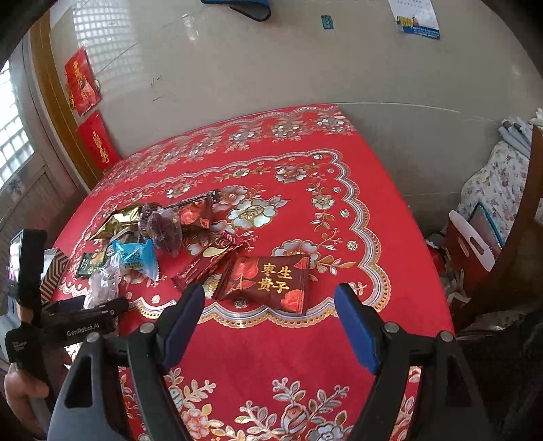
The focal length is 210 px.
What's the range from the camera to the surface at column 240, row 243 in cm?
22.3 centimeters
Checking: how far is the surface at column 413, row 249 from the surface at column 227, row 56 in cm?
63.4 centimeters
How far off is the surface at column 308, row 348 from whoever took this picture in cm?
14.1 centimeters
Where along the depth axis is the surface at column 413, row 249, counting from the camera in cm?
17.2 centimeters
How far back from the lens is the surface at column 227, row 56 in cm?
43.6 centimeters
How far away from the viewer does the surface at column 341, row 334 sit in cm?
14.1 centimeters
